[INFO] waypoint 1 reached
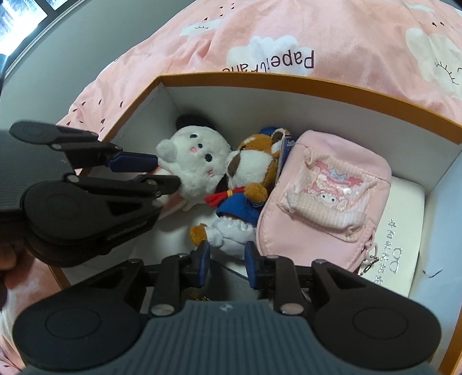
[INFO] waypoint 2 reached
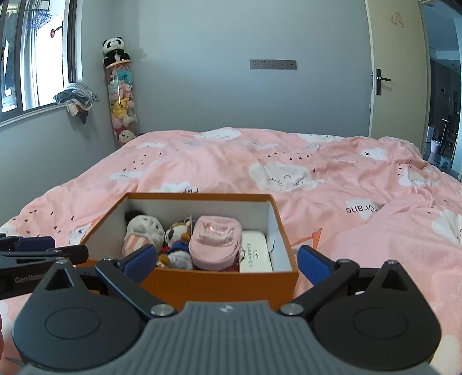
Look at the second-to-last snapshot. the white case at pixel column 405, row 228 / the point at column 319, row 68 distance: 19.4 cm
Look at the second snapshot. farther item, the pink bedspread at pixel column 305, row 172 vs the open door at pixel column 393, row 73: the open door
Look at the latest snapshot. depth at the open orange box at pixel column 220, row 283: 22.4 cm
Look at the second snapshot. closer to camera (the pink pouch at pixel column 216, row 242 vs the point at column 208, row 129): the pink pouch at pixel column 216, row 242
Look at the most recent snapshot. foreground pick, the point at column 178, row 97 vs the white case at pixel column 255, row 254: the white case at pixel column 255, row 254
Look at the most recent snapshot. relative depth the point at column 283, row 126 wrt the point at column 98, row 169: 113.1 cm
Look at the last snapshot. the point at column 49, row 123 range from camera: 118.1 cm
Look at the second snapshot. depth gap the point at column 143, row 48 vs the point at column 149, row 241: 138.9 cm
